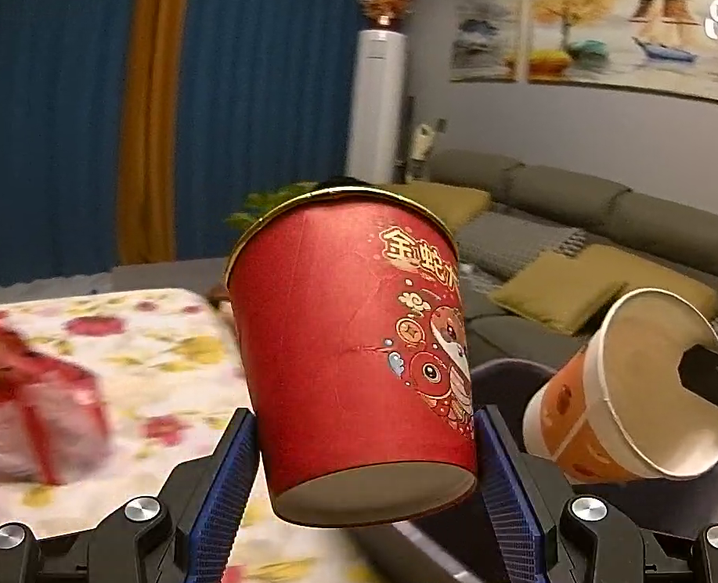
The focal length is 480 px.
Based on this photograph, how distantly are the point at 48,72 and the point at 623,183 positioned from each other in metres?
3.253

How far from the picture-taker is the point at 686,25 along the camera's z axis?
5.037 ft

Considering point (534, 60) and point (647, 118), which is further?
point (534, 60)

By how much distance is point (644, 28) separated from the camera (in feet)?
5.681

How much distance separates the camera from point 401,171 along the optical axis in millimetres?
3442

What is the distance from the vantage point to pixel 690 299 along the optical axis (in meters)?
1.392

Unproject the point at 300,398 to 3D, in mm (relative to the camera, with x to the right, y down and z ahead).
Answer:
(-13, 23, 101)

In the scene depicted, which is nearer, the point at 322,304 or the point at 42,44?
the point at 322,304

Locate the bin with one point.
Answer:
[456,548]

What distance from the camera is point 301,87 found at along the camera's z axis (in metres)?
3.087

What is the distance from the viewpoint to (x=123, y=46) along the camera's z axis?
2.414 meters

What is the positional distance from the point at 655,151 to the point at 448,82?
1.585 metres

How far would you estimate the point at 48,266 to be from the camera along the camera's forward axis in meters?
2.553

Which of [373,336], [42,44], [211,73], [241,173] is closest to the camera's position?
[373,336]

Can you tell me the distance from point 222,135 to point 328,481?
3154 millimetres

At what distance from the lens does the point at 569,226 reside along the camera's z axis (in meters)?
2.094

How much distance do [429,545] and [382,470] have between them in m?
0.140

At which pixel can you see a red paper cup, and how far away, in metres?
(363, 351), 0.104 metres

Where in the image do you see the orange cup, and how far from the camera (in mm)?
(630, 397), 162 mm

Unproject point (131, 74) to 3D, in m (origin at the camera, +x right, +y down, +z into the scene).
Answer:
(-1.410, -1.351, 2.510)
